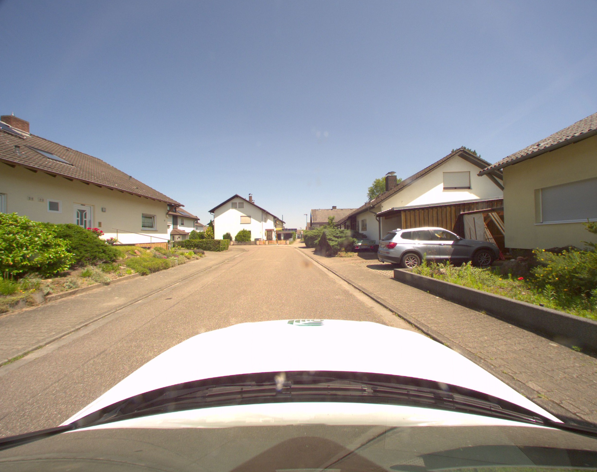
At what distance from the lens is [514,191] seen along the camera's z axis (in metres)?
8.56

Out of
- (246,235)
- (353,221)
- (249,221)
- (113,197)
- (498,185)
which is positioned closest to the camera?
(498,185)

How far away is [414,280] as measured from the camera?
21.0 feet

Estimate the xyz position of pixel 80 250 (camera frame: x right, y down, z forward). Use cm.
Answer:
(-775, 54, 780)

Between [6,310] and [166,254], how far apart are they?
28.9 ft

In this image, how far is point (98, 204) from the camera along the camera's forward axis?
1191 cm

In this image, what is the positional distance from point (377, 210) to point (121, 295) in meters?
14.9

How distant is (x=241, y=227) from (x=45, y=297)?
37818 millimetres

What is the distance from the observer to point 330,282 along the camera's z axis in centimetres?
740

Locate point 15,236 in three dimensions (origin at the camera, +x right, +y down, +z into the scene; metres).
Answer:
(-7.06, 0.05, 5.50)

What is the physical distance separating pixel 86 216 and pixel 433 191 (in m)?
20.6

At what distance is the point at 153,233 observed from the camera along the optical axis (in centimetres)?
1610

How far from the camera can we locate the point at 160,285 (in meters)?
7.39

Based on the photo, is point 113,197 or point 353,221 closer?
point 113,197

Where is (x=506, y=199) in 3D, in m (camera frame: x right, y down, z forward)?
(8.12, -1.39, 8.90)

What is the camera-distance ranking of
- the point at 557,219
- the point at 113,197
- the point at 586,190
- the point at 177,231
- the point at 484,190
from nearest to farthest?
the point at 586,190 → the point at 557,219 → the point at 113,197 → the point at 484,190 → the point at 177,231

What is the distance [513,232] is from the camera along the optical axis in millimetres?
8682

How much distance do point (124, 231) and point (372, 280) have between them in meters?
14.7

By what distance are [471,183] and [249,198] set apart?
38.1 meters

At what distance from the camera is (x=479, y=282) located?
18.3 ft

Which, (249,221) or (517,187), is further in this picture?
(249,221)

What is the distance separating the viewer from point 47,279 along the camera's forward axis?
629 centimetres

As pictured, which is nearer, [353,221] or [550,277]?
[550,277]
